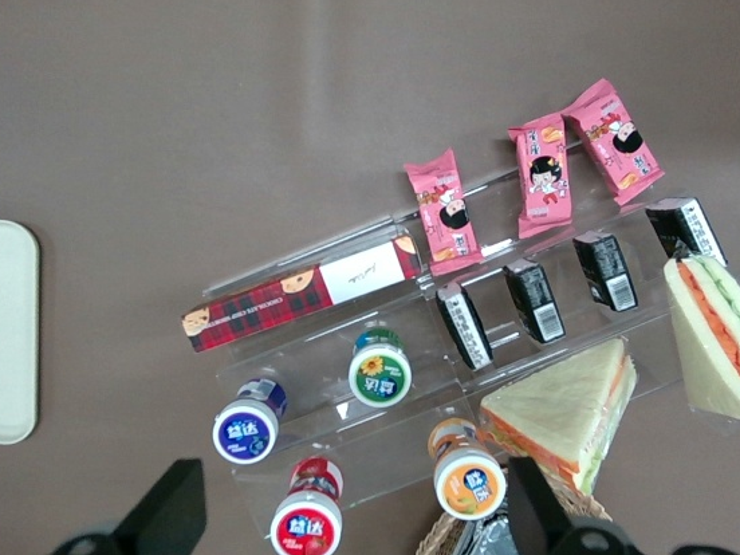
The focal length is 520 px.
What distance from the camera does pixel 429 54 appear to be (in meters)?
0.577

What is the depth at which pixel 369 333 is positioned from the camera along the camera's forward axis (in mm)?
520

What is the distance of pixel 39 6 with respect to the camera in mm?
577

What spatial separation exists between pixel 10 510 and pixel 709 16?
3.335 ft

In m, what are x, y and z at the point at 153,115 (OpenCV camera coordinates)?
(-0.242, -0.181, 0.589)

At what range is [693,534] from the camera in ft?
2.103

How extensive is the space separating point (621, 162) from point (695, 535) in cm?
49.6

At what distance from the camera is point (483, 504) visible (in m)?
0.396

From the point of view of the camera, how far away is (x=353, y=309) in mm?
586

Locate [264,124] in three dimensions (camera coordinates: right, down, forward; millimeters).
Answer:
(-118, -173, 588)

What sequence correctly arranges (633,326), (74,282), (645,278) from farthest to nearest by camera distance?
(74,282) > (645,278) > (633,326)

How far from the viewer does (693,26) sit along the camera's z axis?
568 mm

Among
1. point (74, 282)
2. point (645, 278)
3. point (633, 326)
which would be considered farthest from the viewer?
point (74, 282)

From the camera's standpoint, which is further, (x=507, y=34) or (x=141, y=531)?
(x=507, y=34)

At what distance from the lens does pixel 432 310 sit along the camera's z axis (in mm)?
573

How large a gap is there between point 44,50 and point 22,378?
1.235 feet

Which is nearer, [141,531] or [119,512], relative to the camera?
[141,531]

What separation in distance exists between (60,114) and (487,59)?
1.578 feet

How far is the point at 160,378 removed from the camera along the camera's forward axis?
0.626 meters

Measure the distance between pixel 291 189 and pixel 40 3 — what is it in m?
0.333

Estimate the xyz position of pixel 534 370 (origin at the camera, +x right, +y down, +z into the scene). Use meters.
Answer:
(0.152, 0.086, 0.469)

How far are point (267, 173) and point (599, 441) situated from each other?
0.435 metres

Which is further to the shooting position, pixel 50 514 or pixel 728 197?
pixel 50 514
